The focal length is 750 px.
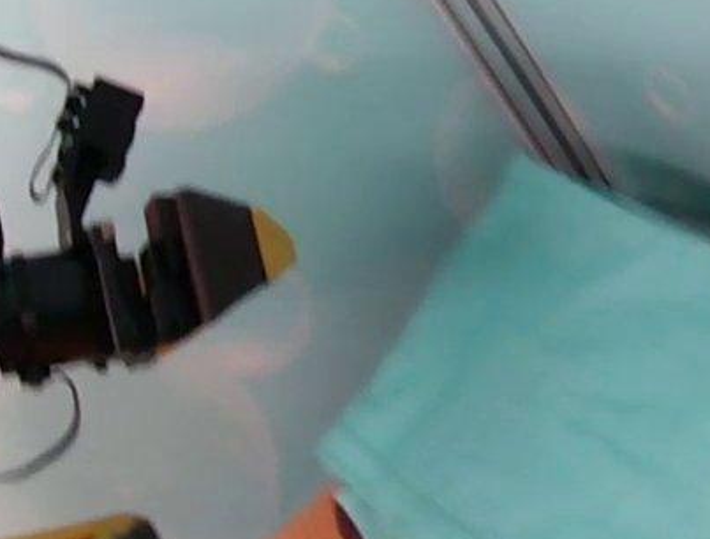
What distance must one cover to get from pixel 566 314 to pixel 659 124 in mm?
190

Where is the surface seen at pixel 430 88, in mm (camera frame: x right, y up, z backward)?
(61, 149, -605)

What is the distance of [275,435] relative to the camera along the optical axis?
637 millimetres

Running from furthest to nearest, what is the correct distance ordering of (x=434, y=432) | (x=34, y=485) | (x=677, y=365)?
(x=34, y=485)
(x=434, y=432)
(x=677, y=365)

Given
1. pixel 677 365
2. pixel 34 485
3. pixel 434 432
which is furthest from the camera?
pixel 34 485

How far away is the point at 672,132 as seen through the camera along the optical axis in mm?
482

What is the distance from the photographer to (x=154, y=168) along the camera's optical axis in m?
0.555

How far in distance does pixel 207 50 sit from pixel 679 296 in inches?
15.26

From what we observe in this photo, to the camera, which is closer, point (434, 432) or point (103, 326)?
point (103, 326)

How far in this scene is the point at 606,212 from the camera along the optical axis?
1.346ft

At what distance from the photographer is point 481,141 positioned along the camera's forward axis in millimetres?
631

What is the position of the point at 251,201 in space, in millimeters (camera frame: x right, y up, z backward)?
(-83, 52, -584)

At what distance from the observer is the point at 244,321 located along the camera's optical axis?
606mm

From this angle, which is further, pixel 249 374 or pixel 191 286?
pixel 249 374

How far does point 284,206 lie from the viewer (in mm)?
594

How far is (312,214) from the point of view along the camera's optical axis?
601mm

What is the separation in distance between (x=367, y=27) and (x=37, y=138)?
0.278 meters

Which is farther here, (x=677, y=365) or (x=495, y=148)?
(x=495, y=148)

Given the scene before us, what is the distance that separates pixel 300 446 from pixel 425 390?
233mm

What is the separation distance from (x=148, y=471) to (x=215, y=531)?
0.086 metres

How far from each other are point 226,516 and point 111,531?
0.586 metres

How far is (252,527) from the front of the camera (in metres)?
0.649

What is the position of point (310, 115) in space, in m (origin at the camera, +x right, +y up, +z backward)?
(-0.036, 0.120, -0.581)
